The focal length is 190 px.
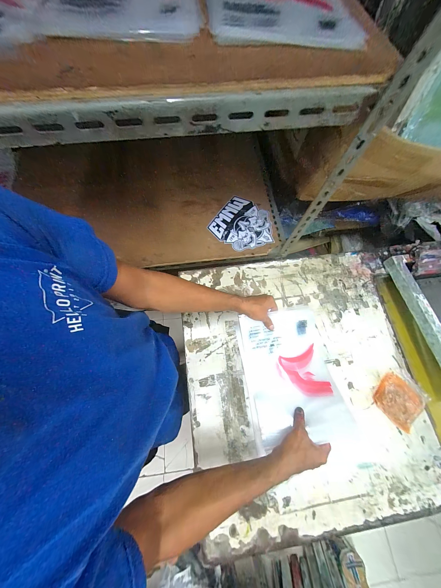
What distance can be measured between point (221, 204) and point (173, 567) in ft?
5.211

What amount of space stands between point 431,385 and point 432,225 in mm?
650

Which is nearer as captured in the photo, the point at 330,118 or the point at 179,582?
the point at 330,118

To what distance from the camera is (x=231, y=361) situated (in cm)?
54.9

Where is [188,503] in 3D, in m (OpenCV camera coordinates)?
(-0.052, 0.343, 0.310)

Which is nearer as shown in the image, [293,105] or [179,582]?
[293,105]

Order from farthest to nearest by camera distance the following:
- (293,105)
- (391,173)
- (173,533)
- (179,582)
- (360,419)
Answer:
(179,582) → (360,419) → (391,173) → (173,533) → (293,105)

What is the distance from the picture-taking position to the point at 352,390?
53.1cm

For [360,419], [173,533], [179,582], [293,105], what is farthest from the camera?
[179,582]

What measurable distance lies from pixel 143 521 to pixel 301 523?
0.382 m

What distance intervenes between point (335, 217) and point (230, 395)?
2.798 feet

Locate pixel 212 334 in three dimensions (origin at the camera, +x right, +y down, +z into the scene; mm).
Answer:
(-24, 123, 571)

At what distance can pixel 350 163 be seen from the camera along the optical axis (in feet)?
1.131

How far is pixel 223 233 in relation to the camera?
63.2cm

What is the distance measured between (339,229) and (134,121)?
37.59 inches

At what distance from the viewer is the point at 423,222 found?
2.613ft

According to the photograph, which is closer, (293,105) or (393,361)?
(293,105)

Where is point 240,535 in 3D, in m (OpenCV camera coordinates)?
(0.046, 0.546, 0.429)

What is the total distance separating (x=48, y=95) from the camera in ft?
0.714

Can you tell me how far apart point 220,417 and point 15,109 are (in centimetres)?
66.0

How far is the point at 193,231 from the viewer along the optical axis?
2.108 ft

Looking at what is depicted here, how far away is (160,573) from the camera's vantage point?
36.69 inches

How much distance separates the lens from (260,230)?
640 millimetres
